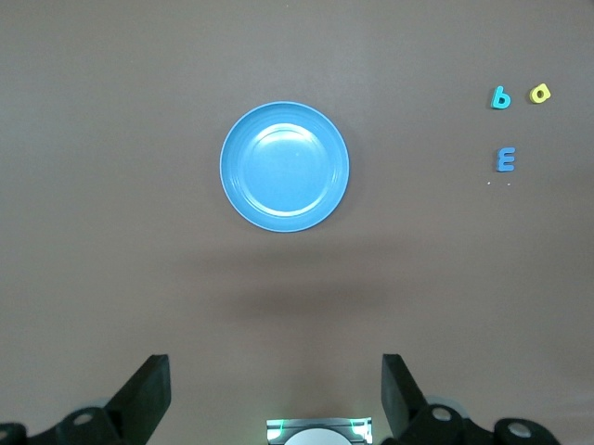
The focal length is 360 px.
To line the gripper up with the blue plate at 283,155 in its own frame, it must move 0.138m up.
